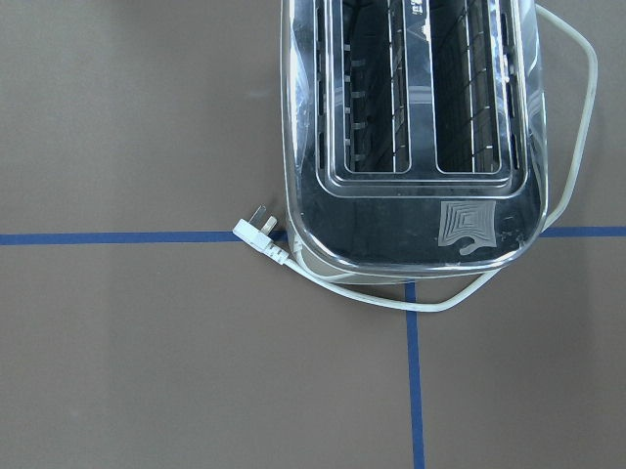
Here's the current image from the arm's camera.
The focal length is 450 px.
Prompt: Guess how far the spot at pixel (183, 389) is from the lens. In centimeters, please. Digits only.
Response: 40.6

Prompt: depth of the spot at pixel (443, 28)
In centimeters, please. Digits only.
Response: 33.8

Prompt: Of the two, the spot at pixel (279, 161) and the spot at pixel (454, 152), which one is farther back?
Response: spot at pixel (279, 161)

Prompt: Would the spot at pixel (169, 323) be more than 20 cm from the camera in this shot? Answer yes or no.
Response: yes

